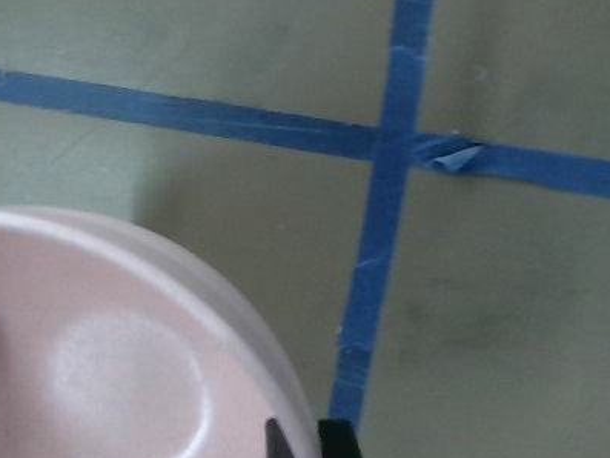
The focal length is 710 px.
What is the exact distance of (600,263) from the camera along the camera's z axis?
0.20 meters

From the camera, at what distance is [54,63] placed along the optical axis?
207 millimetres

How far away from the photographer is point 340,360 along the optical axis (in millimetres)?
219

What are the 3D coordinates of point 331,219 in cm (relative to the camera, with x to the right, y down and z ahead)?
(0.7, -0.3, 20.8)

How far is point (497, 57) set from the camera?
19.0 centimetres

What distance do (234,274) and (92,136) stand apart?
0.06 metres

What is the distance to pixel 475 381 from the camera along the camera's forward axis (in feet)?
0.70

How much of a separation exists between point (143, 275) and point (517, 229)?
0.11 meters

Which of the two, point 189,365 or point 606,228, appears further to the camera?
point 606,228

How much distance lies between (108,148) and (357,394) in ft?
0.35

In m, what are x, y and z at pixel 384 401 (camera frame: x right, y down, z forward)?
(0.024, 0.052, 0.221)

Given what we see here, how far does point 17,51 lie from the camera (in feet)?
0.68

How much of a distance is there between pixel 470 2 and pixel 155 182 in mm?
102

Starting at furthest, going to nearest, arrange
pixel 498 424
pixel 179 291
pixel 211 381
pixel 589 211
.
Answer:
1. pixel 498 424
2. pixel 589 211
3. pixel 211 381
4. pixel 179 291

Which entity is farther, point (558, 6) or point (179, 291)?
point (558, 6)

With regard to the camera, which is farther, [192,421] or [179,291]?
[192,421]

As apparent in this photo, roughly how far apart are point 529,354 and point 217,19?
0.427 feet

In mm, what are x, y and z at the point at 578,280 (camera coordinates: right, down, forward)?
(75, 14, 203)

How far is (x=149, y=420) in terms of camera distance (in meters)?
0.18

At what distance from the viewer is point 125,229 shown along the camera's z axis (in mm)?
169

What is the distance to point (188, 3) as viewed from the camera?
0.646ft

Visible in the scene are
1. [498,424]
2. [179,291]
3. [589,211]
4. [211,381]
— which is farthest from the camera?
[498,424]

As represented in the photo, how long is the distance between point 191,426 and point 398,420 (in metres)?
0.07
